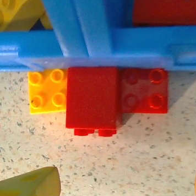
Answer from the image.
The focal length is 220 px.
Question: Robot, how far are your fingertips from the flat red brick at (144, 91)? I need it in meters. Format: JSON
Answer: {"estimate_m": 0.061}

Question: Looking down the gripper's axis, how far ahead of the tips is the yellow brick at (48, 92)? I need it in meters. Format: JSON
Answer: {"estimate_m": 0.066}

Question: Up-down offset from the TCP line to the yellow brick at (48, 92), per the wrist camera? I need it in meters. Format: JSON Count down as positive.
Answer: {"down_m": -0.010}

Question: I need to line up with the yellow brick at (48, 92). How far sideways? I need it in meters. Format: JSON Use signs: + is left.
Answer: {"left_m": 0.054}

